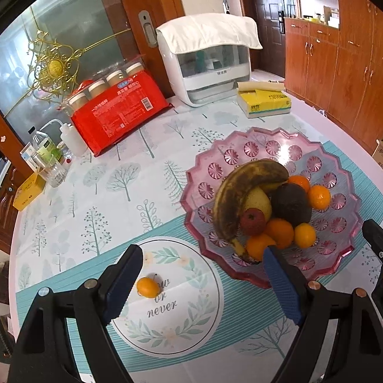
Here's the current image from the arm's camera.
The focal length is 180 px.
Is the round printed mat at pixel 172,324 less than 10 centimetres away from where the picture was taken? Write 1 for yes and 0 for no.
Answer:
0
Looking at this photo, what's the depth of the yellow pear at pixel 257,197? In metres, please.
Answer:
0.222 metres
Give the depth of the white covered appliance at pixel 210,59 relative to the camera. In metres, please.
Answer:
0.424 metres
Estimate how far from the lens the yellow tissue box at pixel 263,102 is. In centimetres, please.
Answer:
40.7 centimetres
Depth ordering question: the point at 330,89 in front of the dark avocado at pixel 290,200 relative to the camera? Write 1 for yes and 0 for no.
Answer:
0
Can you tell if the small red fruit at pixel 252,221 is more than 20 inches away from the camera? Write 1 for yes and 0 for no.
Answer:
0
